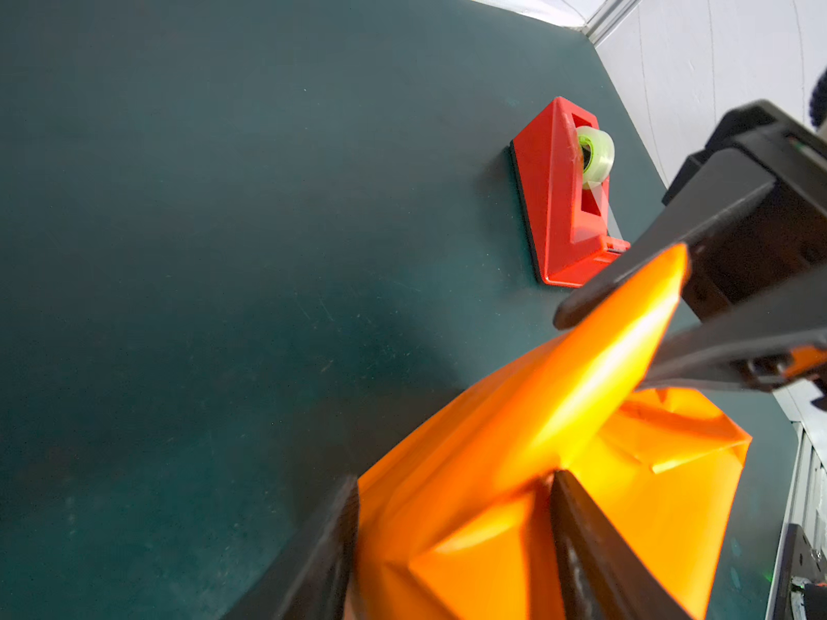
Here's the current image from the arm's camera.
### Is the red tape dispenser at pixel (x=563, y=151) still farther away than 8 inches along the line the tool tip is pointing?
yep

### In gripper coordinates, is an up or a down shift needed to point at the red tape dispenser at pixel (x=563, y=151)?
Go up.

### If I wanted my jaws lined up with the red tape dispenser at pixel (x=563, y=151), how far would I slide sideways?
About 0.098 meters to the right, I think.

